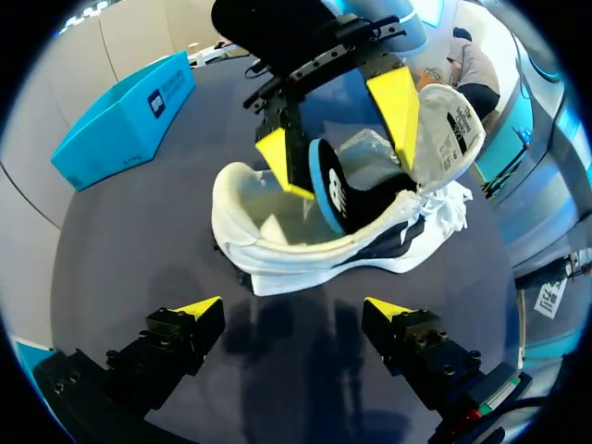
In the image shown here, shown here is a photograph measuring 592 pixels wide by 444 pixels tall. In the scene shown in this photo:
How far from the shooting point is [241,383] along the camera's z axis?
14.1 centimetres

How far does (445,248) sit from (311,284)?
0.629ft

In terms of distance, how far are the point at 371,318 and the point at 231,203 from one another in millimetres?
94

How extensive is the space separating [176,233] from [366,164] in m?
0.226

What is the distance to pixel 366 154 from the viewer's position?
140mm

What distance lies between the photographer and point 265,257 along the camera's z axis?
11.9cm

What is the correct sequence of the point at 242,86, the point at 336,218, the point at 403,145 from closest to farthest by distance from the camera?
the point at 403,145
the point at 336,218
the point at 242,86

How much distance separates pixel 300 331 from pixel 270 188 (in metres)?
0.134

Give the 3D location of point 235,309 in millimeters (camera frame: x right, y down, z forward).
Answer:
(-59, 83, 177)

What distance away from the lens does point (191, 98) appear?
390 mm

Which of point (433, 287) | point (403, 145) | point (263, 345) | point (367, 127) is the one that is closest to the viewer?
point (403, 145)

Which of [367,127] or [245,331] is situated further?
[367,127]

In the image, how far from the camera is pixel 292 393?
0.138 meters

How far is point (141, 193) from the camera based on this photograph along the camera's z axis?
24.4 centimetres

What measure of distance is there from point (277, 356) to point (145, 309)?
164 millimetres

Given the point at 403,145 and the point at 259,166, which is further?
the point at 259,166

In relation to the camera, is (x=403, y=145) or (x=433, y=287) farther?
(x=433, y=287)

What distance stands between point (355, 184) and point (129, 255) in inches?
11.60

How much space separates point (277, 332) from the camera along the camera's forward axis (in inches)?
6.61

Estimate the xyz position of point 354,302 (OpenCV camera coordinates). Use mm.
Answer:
(61, 77, 181)

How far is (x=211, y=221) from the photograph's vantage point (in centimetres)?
22.1

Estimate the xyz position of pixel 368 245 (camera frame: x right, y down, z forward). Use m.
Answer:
(0.052, 0.013, 0.130)

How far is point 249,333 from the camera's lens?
167 mm
